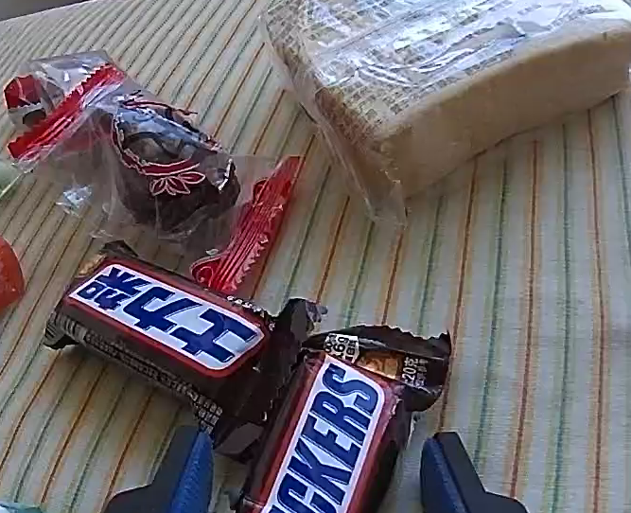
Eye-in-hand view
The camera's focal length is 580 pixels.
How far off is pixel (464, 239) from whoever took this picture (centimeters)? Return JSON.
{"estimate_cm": 15.8}
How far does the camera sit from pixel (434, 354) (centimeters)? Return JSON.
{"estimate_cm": 13.1}
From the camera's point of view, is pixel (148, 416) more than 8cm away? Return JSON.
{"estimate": true}
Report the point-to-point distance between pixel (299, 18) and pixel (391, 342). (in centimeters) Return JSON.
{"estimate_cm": 10.9}
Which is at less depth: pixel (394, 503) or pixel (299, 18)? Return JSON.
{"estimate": "pixel (394, 503)"}
